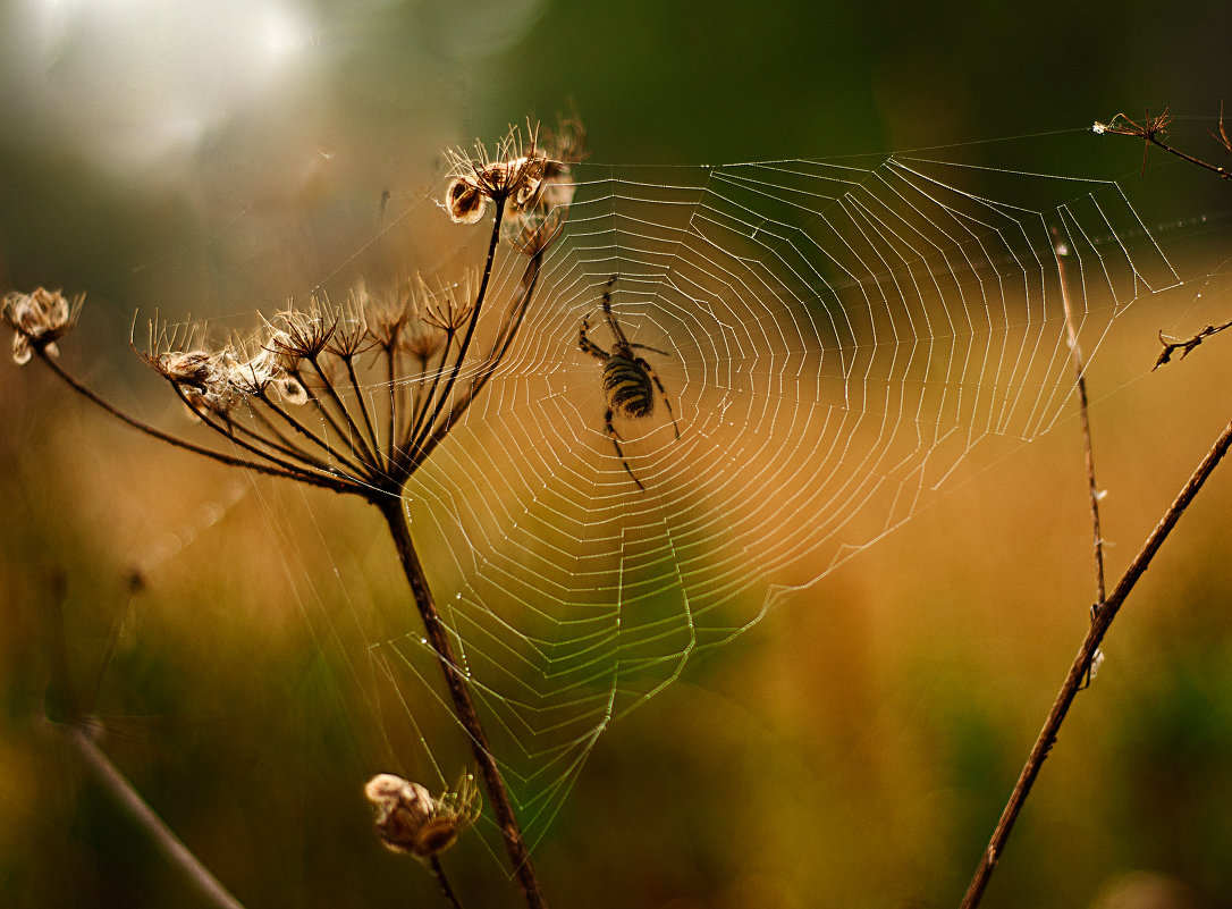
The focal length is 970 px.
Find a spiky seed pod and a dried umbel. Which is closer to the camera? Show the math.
Spiky seed pod: pixel (420, 814), depth ≈ 17.1 cm
Dried umbel: pixel (519, 184), depth ≈ 20.2 cm
Depths: 17.1 < 20.2
Closer: spiky seed pod
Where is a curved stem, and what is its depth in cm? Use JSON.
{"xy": [190, 445], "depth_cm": 18.7}
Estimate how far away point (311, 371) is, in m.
0.204
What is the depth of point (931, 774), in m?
0.298
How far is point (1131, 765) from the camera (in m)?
0.284
